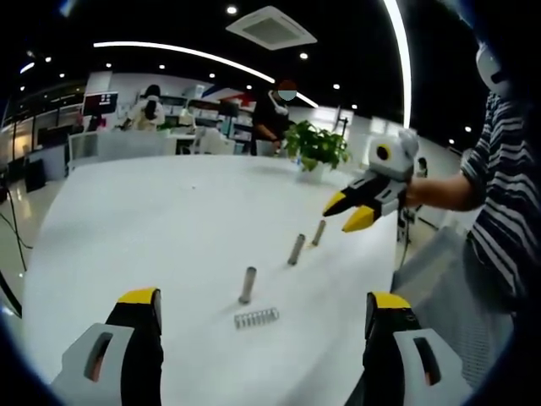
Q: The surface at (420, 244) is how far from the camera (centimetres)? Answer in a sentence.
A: From the lens, the surface at (420, 244) is about 228.9 centimetres away.
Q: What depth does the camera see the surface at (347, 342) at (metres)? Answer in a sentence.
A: The distance from the camera to the surface at (347, 342) is 0.161 metres.
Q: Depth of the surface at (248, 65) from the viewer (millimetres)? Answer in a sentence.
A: The surface at (248, 65) is at a depth of 3492 millimetres.
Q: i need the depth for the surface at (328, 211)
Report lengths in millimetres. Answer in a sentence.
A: From the viewpoint of this photo, the surface at (328, 211) is 246 millimetres away.
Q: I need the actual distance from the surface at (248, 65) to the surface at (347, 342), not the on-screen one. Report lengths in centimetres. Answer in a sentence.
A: The distance of the surface at (248, 65) from the surface at (347, 342) is about 515.2 centimetres.
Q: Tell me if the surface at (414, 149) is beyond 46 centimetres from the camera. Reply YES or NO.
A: NO
